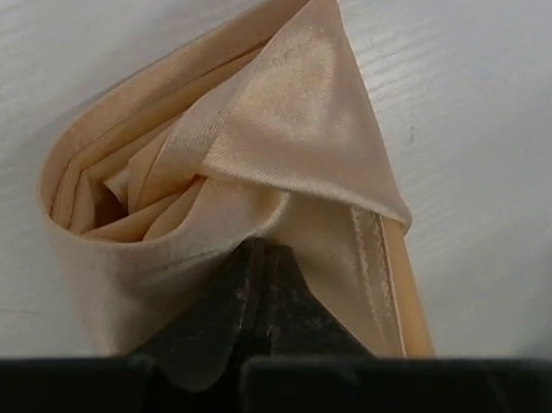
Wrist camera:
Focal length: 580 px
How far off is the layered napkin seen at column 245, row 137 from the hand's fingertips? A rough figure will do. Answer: Close to 4cm.
